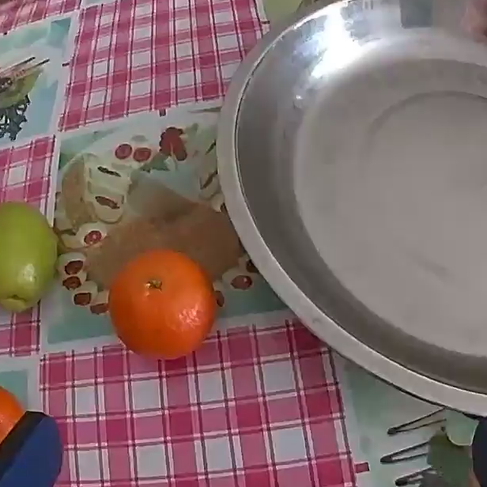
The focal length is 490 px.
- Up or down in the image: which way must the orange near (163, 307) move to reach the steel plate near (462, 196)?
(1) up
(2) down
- 1
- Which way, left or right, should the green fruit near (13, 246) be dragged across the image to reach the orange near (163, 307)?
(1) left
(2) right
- 2
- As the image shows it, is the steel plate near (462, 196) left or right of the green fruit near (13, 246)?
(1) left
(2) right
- 2
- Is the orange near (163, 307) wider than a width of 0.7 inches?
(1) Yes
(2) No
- 1
